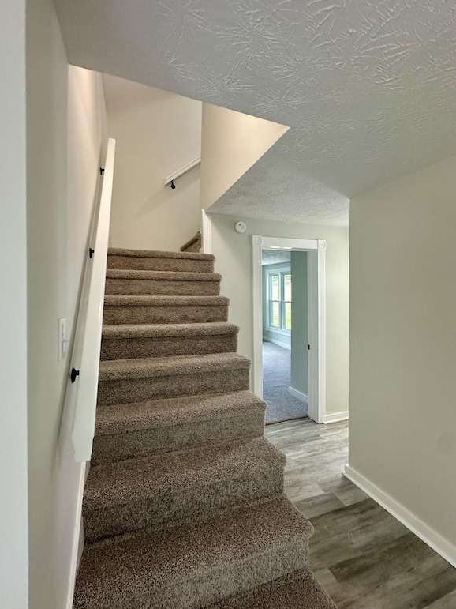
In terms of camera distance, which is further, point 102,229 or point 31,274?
point 102,229

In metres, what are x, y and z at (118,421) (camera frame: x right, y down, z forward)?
(-0.50, 0.53, 1.29)

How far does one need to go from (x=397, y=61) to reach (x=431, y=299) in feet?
3.93

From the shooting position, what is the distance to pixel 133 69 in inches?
37.4

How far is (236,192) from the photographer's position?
206cm

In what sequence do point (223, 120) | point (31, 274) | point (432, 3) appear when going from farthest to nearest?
point (223, 120) → point (432, 3) → point (31, 274)

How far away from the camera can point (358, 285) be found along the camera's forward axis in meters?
2.08

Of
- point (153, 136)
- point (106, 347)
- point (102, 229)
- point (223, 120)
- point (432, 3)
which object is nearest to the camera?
point (432, 3)

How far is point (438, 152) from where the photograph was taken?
55.8 inches

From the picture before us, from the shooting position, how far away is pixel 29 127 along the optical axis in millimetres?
543

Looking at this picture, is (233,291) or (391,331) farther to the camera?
(233,291)

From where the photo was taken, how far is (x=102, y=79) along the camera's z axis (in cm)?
249

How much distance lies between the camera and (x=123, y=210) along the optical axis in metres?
3.28

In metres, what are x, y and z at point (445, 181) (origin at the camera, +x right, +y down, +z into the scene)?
(1.17, -0.66, 1.49)

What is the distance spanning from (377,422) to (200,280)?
5.47ft

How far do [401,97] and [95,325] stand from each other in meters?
1.36

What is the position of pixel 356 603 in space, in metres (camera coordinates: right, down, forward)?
(0.58, 1.36, 1.30)

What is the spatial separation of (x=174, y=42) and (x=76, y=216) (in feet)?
2.35

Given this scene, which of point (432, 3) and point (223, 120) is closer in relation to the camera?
point (432, 3)

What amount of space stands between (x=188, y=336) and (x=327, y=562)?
1.42 m

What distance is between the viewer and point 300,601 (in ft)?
3.46

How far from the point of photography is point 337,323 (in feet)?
10.3

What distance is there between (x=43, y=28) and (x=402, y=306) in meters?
2.00
